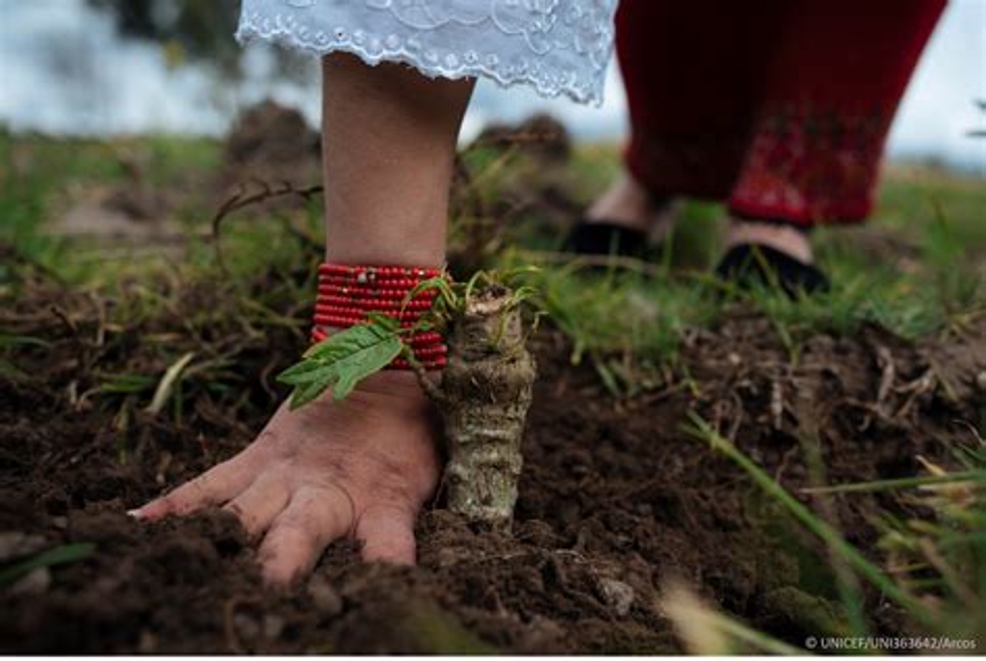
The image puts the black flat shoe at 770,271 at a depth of 1.20 m.
